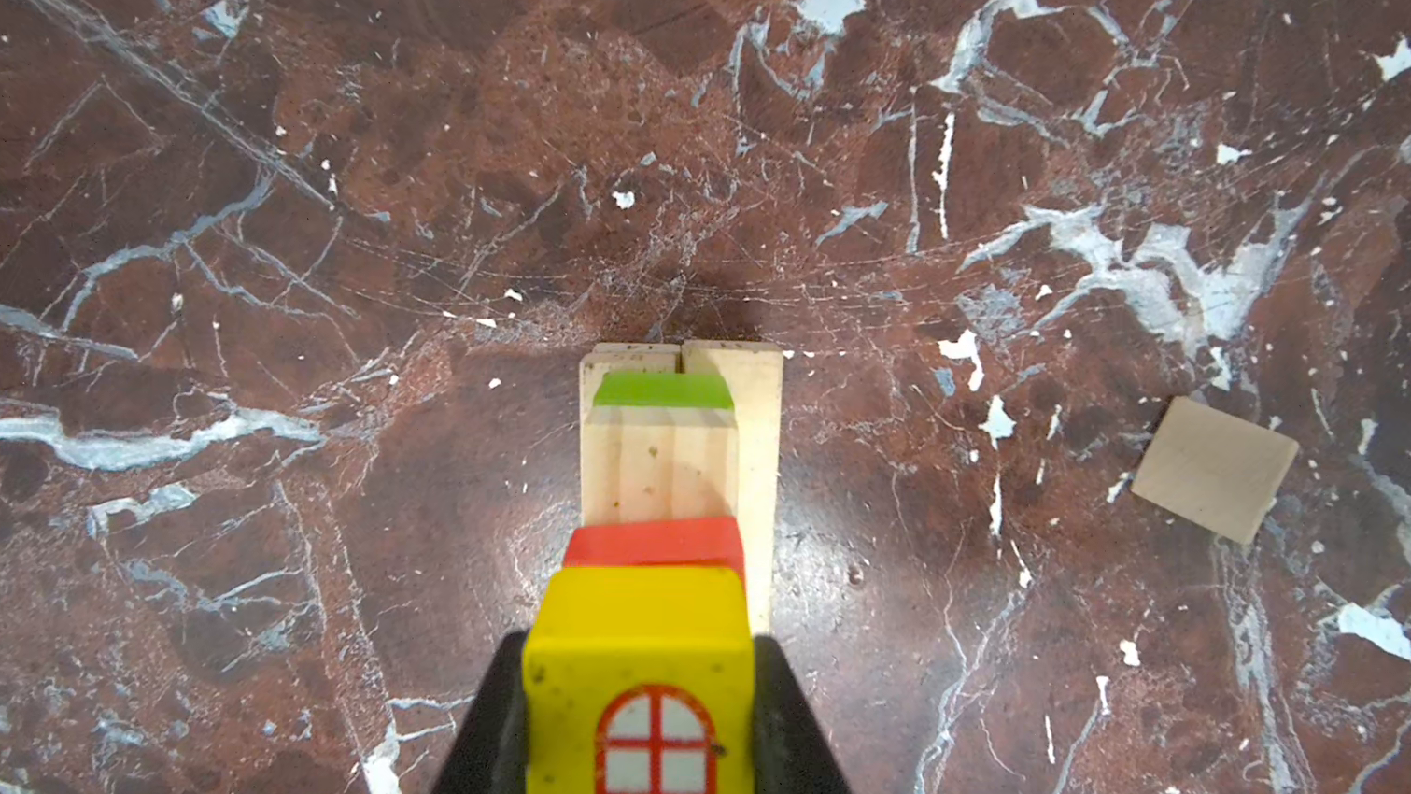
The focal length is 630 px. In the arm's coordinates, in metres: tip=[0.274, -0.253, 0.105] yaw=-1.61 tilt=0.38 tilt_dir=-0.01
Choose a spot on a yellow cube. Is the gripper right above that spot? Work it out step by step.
Yellow cube: at (636, 660)
Going straight down, the gripper lands at: (654, 682)
Gap right in the image ≈ -0.002 m
Gap up in the image ≈ 0.013 m
Image right, in the arm's axes = (cos(yaw), sin(yaw)) = (cos(-1.61), sin(-1.61)) = (-0.039, -0.999)
Image up, in the arm's axes = (-sin(yaw), cos(yaw)) = (0.999, -0.039)
Move = gap right * image right + gap up * image up = -0.002 * (-0.039, -0.999) + 0.013 * (0.999, -0.039) = (0.013, 0.001) m
Goal = tip + move = (0.274, -0.253) + (0.013, 0.001) = (0.287, -0.252) m
Distance to move = sqrt(0.013^2 + 0.001^2) = 0.013 m
Lined up (within 0.02 m)? 0.013 < 0.02, so yes
